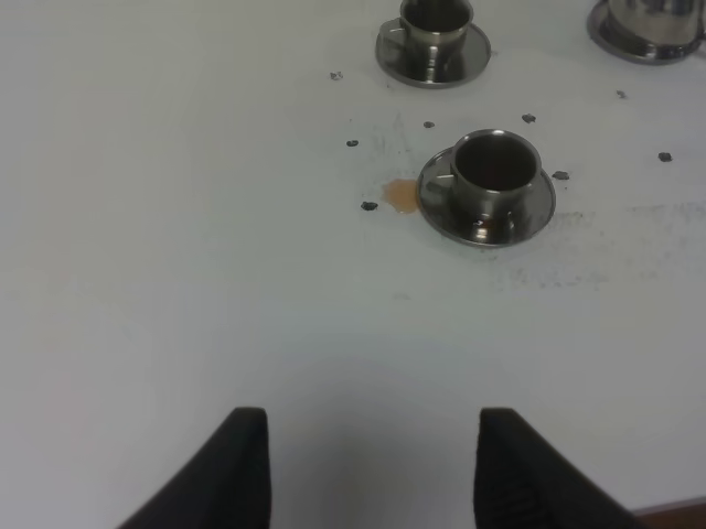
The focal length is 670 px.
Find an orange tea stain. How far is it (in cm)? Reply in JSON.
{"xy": [400, 192], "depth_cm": 46.4}
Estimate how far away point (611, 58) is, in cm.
55.6
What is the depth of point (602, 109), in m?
0.52
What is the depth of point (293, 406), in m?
0.37
